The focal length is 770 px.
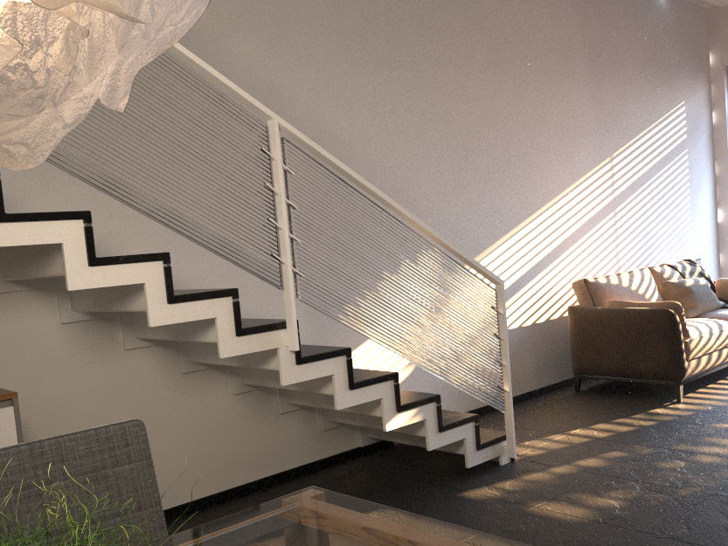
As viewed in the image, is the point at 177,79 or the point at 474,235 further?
the point at 474,235

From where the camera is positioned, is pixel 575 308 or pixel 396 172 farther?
pixel 575 308

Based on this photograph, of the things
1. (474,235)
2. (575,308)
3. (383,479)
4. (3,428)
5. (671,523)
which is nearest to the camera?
(3,428)

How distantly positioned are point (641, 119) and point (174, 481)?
5580 mm

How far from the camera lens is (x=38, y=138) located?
3.65 feet

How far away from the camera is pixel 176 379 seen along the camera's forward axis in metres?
4.01

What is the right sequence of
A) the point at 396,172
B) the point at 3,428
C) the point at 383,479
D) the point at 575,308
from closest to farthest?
the point at 3,428 < the point at 383,479 < the point at 396,172 < the point at 575,308

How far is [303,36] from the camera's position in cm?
466

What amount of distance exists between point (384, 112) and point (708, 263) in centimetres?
490

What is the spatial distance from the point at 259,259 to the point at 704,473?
8.36 ft

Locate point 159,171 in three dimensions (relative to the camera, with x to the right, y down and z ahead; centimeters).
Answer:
(-77, -38, 295)

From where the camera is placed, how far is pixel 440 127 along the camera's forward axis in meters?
5.44

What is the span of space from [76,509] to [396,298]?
6.95 feet

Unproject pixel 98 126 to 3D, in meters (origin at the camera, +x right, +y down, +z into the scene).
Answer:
(-0.95, -0.52, 2.80)

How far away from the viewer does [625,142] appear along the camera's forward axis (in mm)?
7158

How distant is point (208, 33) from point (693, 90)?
230 inches

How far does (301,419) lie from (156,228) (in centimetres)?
142

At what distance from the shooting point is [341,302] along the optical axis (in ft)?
11.6

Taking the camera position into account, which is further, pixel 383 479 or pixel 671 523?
pixel 383 479

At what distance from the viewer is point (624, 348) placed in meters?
5.73

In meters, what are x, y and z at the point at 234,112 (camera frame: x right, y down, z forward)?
(-0.53, -0.65, 3.19)

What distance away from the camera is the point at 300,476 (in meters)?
4.51

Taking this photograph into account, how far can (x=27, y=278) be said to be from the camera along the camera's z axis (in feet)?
10.5
